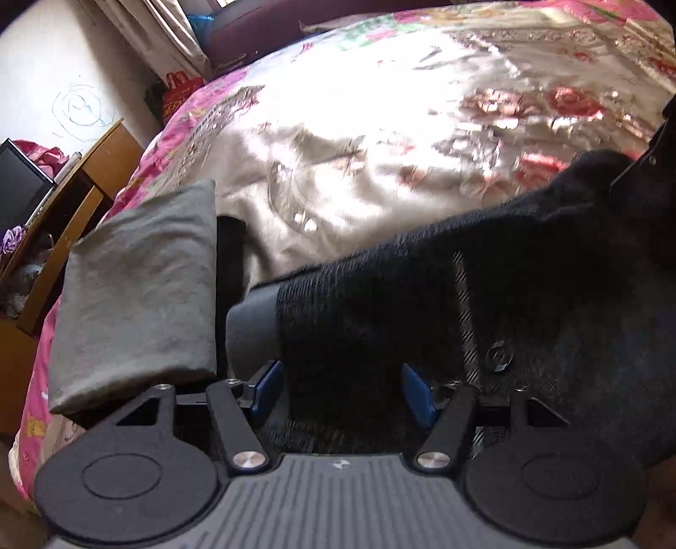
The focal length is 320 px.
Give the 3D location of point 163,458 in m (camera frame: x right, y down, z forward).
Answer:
(-0.040, 0.038, 0.056)

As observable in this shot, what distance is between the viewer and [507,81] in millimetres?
323

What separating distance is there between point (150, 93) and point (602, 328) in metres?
2.73

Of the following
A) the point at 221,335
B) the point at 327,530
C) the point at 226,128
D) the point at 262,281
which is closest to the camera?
the point at 327,530

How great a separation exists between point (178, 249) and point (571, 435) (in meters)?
0.28

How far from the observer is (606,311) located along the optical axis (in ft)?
0.40

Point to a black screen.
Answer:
(19,186)

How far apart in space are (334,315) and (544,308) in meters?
0.11

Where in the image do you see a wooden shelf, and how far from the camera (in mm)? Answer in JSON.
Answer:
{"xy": [76, 203], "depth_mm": 903}

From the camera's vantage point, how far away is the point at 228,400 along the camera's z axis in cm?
8.6

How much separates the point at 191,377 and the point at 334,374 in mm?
97

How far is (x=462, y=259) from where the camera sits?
0.498ft

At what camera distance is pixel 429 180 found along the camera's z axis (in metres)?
0.25

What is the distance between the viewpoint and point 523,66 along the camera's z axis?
13.34 inches

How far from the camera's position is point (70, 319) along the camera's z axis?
22.0 cm

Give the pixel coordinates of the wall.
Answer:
[83,110]

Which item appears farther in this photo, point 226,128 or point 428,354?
point 226,128

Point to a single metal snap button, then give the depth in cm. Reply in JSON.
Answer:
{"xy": [499, 357], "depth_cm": 14.1}

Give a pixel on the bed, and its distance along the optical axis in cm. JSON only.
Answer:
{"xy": [380, 127], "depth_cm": 33.0}

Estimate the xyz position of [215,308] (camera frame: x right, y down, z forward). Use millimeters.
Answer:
(-96, 12, 228)

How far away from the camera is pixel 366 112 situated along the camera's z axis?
0.36m

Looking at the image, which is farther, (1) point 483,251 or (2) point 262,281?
(2) point 262,281
